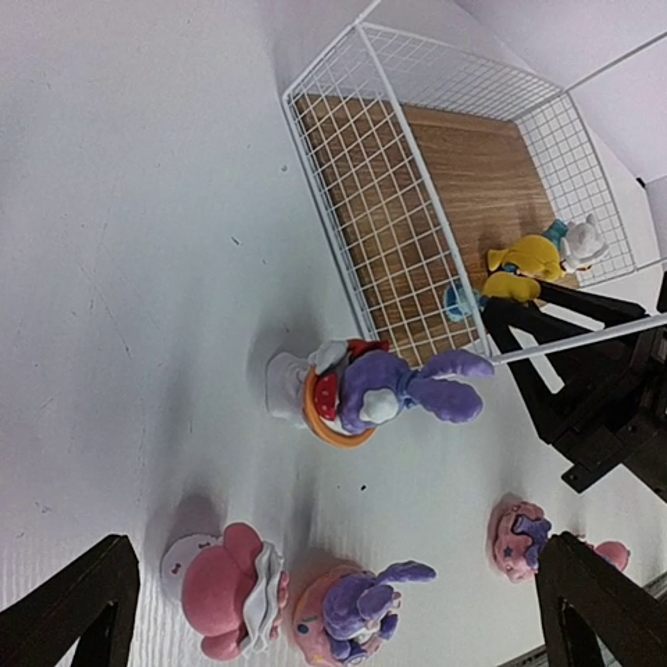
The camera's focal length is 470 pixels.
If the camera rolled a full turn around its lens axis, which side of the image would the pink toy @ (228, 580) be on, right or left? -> Left
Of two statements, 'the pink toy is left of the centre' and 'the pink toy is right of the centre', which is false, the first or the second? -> The second
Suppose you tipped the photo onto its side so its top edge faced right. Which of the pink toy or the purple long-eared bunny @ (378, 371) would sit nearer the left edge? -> The pink toy
